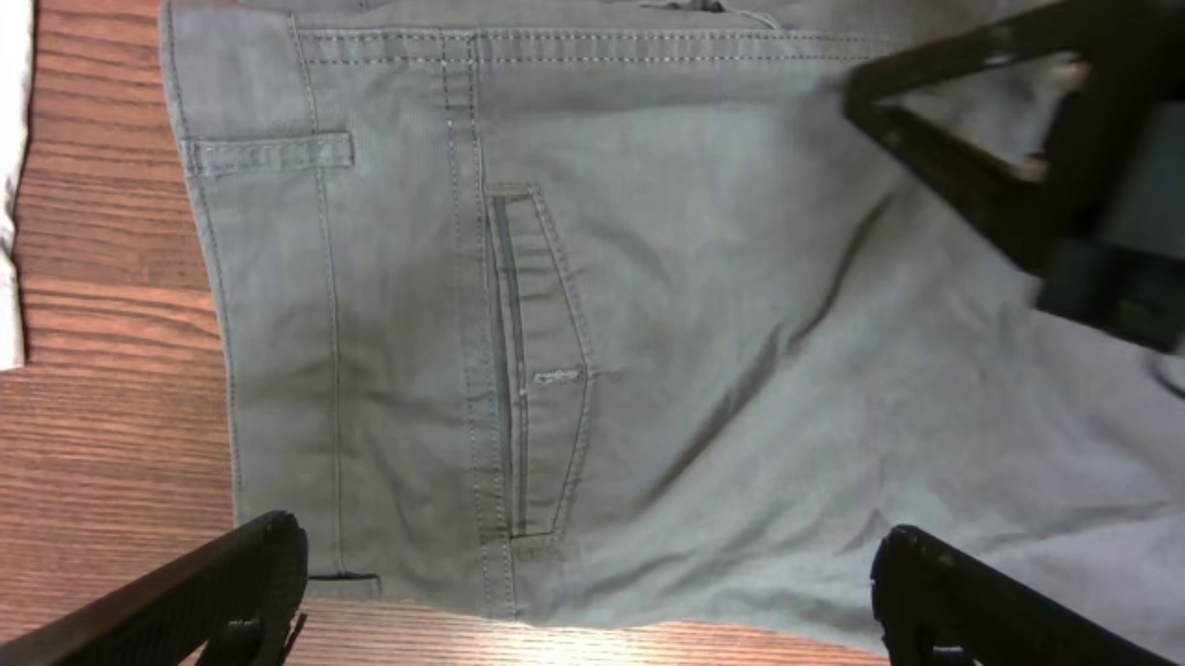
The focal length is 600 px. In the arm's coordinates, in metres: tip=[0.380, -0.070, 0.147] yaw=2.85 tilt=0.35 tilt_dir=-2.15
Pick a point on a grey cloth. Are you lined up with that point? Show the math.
Grey cloth: pixel (639, 352)
Going straight down, the gripper lands at: (555, 375)
Gap right in the image: about 0.034 m
Gap up in the image: about 0.009 m
Image right, in the arm's axes = (cos(yaw), sin(yaw)) = (cos(2.85), sin(2.85)) = (-0.958, 0.287)
Image up, in the arm's axes = (-sin(yaw), cos(yaw)) = (-0.287, -0.958)
Move = gap right * image right + gap up * image up = 0.034 * (-0.958, 0.287) + 0.009 * (-0.287, -0.958) = (-0.035, 0.001) m
Target = tip + move = (0.380, -0.070) + (-0.035, 0.001) = (0.345, -0.069) m
Length of the move = sqrt((-0.035)^2 + 0.001^2) = 0.035 m
Lined up (within 0.02 m)? 0.035 >= 0.02, so no
